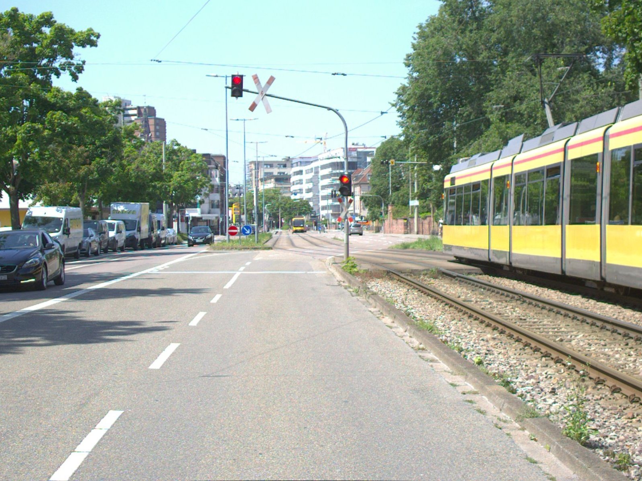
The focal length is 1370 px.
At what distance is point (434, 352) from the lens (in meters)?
16.2

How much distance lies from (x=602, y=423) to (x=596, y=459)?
1892 mm

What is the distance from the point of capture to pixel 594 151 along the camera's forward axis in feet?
84.4

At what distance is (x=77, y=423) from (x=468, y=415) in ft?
9.87

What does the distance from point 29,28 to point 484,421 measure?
5760cm

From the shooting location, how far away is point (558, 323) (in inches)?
827

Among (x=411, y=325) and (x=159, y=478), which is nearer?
(x=159, y=478)

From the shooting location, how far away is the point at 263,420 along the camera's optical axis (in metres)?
10.4

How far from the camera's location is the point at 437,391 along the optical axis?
12.3 m

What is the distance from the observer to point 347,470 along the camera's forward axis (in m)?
8.32

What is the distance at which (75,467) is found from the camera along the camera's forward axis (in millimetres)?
8280

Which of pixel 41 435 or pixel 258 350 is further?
pixel 258 350

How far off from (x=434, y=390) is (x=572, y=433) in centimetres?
274

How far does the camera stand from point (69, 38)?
6516 cm

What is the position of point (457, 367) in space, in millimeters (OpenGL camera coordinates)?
(1395, -1292, -14096)

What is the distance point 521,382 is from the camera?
12705 mm

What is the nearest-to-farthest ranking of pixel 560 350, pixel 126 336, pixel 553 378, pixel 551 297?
pixel 553 378 → pixel 560 350 → pixel 126 336 → pixel 551 297

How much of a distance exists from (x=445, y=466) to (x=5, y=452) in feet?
9.40

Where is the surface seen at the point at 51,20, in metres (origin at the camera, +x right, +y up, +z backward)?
(-12.77, 10.39, -64.99)

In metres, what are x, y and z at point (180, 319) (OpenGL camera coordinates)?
(-2.16, -1.20, -21.11)

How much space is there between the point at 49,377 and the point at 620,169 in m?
13.3

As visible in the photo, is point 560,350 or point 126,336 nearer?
point 560,350

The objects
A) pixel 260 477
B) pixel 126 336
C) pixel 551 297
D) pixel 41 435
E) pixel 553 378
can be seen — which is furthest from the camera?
pixel 551 297
